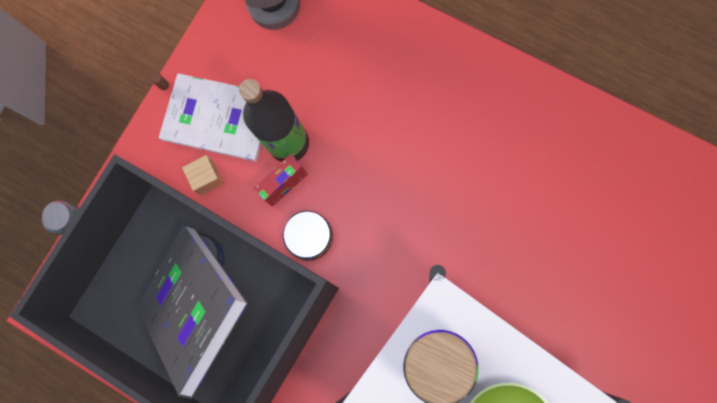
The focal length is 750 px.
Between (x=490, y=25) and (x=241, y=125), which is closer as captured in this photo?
(x=241, y=125)

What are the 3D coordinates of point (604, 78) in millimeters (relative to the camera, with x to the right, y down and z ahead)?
(729, -364, 2208)

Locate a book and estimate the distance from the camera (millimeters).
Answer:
(190,310), 1152 millimeters

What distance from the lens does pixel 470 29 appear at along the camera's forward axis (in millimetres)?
1350

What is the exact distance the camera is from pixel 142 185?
1.318m

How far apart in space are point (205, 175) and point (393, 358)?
527 mm

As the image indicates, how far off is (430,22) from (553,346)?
0.612 m

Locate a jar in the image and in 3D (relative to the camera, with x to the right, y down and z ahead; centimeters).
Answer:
(440,367), at (8.9, 18.0, 80.6)

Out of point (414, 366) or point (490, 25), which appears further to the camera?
point (490, 25)

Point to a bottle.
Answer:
(273, 121)

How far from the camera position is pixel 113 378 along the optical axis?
112.8cm

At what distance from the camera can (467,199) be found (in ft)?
4.255

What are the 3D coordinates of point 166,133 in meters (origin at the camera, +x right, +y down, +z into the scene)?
(-0.348, -0.123, 1.355)

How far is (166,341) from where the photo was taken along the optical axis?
1.172 meters

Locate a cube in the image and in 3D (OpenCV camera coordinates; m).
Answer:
(203, 175), at (-0.270, -0.045, 1.299)

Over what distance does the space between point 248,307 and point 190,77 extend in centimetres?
43.5

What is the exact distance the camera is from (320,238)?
1.273m

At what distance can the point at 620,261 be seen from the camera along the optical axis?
4.117 ft

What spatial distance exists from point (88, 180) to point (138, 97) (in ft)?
0.982

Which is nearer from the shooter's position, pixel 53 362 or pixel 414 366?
pixel 414 366

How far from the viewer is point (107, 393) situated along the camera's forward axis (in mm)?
2181
